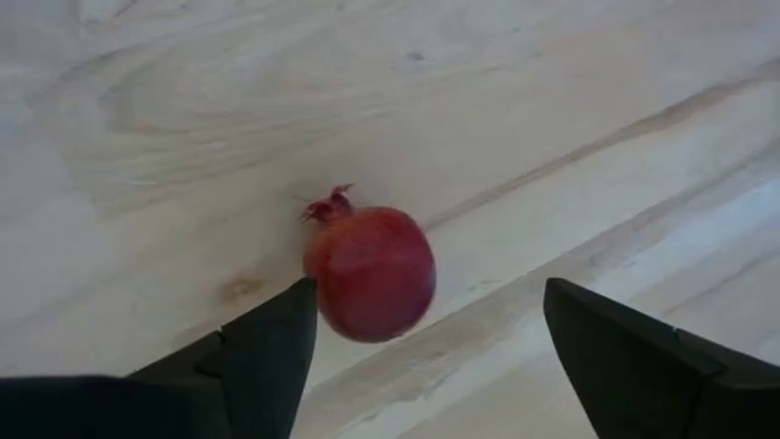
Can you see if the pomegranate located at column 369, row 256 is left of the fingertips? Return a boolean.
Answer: True
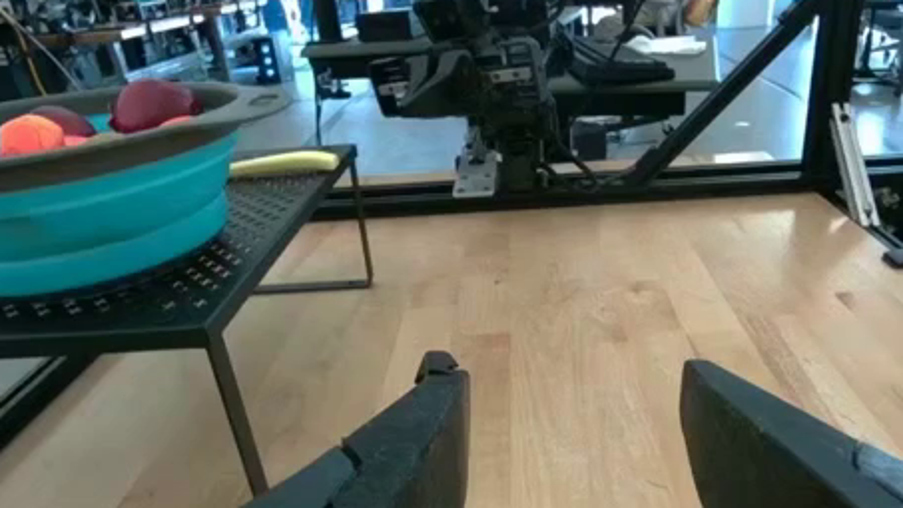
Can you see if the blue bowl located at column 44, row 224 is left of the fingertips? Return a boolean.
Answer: True
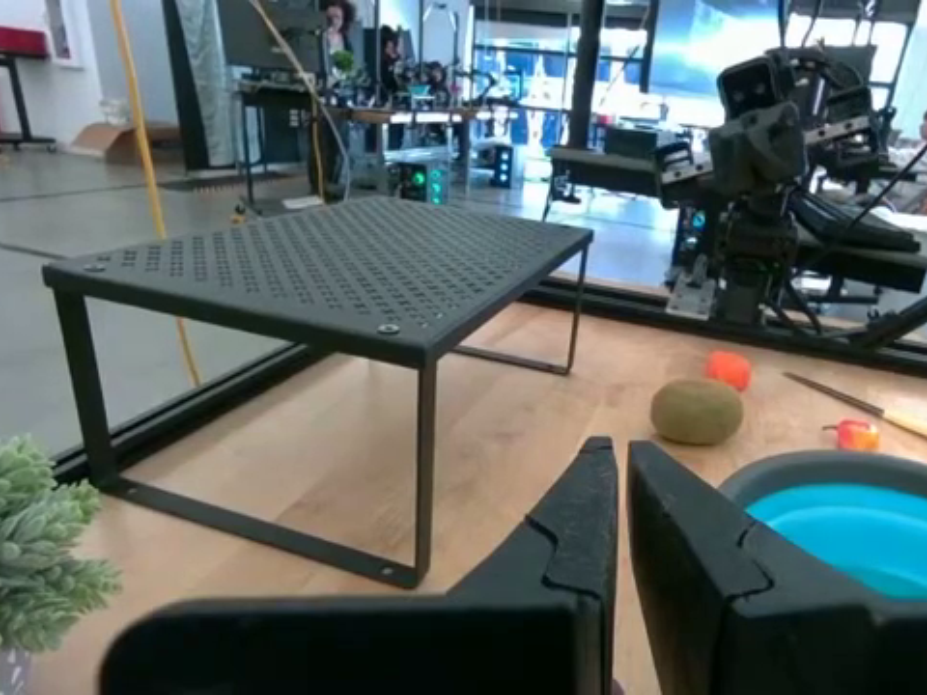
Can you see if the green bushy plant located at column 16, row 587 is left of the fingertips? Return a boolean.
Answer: True
